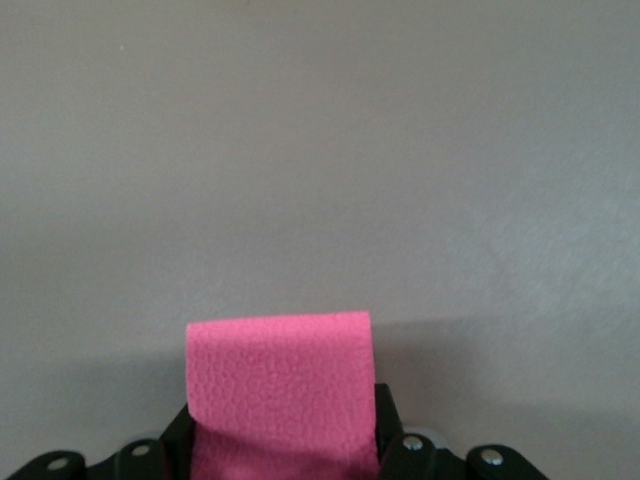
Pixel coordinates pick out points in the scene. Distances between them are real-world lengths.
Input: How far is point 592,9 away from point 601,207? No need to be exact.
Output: 0.09 meters
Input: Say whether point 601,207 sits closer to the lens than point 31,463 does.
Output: nope
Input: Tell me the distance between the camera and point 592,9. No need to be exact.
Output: 0.19 meters
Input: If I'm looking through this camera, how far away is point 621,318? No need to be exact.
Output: 0.17 meters
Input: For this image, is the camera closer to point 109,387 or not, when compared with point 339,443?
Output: nope
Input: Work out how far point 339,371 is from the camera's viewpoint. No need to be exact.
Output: 0.12 meters
